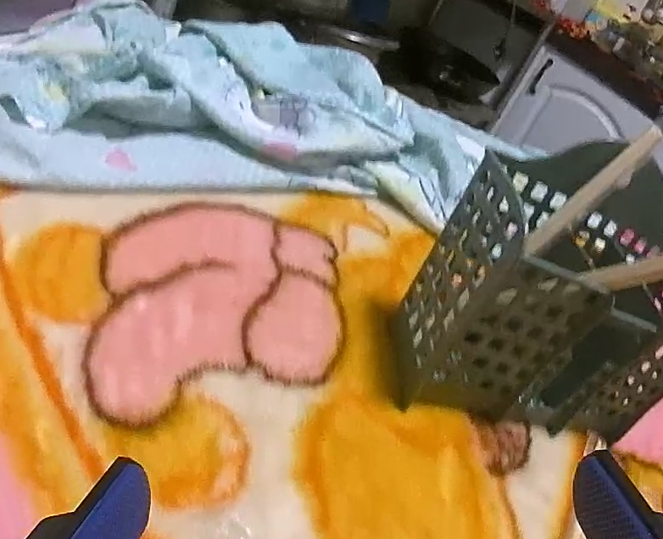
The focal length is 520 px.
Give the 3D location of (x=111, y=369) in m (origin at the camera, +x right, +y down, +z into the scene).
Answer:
(-0.096, 0.042, 0.212)

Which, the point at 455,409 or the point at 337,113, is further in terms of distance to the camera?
the point at 337,113

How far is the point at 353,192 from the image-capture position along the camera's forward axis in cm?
40.0

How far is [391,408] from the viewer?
0.258 metres

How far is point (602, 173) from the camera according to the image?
0.249m

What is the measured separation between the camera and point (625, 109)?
1237 mm

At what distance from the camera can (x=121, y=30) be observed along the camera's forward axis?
44.2 centimetres

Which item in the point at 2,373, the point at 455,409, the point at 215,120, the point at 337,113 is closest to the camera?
the point at 2,373

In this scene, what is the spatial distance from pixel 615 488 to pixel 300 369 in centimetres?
18.5

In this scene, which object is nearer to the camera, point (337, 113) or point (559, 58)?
point (337, 113)

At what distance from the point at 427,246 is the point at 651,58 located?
163.7 cm

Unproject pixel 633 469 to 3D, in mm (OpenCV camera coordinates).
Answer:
(207, 132, 296)

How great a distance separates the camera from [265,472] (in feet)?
0.671

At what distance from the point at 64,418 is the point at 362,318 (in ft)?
0.570

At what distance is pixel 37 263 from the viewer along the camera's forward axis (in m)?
0.236

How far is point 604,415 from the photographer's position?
28.8cm

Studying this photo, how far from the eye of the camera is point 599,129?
1.300 meters

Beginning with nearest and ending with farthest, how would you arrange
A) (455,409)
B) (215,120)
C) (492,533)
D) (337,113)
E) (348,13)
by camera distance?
(492,533) → (455,409) → (215,120) → (337,113) → (348,13)

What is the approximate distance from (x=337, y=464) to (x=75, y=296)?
148mm

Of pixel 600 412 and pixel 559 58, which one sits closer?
pixel 600 412

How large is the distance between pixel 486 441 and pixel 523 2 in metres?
1.161

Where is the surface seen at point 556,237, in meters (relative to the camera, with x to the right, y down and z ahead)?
(0.119, -0.019, 0.260)

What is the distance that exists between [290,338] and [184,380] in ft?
0.210
